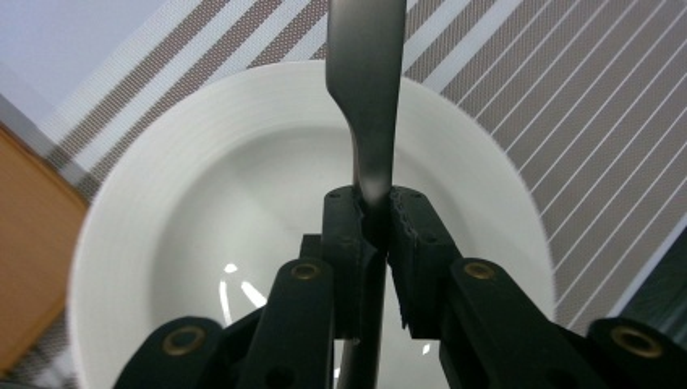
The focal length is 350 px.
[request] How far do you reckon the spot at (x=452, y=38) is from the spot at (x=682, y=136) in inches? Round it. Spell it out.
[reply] Six inches
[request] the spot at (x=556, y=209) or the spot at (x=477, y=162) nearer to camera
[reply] The spot at (x=477, y=162)
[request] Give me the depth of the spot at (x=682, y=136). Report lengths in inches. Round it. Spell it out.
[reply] Eight inches
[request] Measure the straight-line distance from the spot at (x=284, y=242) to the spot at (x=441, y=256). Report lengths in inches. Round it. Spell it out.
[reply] Five inches
